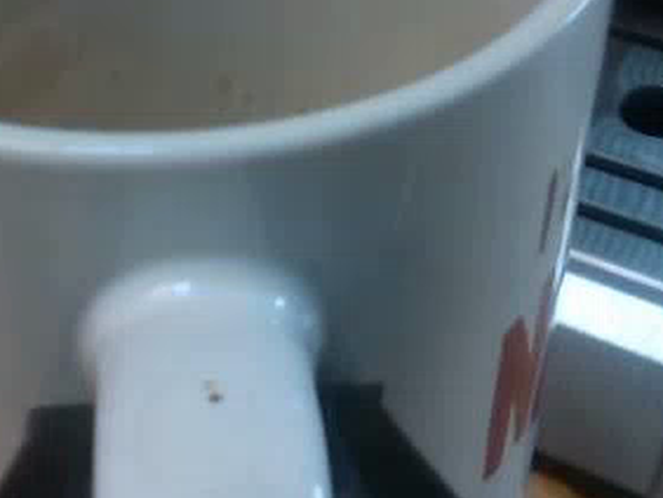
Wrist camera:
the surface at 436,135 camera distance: 11.1 centimetres
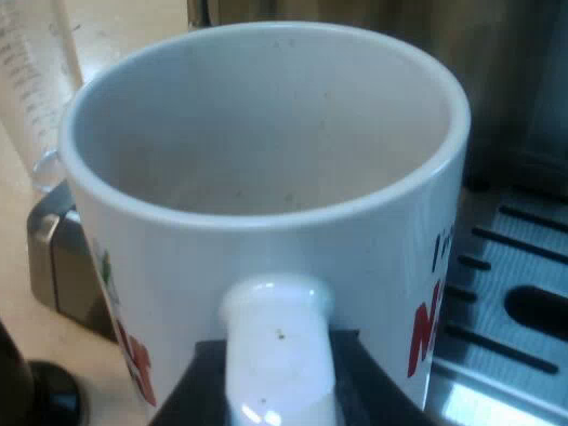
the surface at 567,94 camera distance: 25.3 centimetres
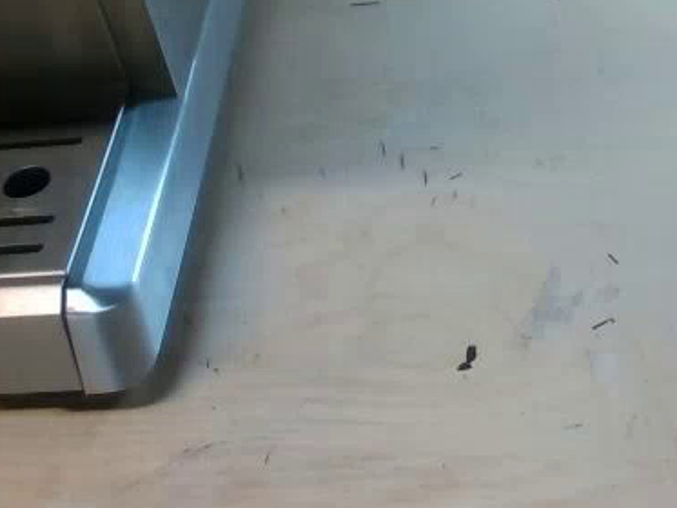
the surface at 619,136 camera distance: 51.5 centimetres
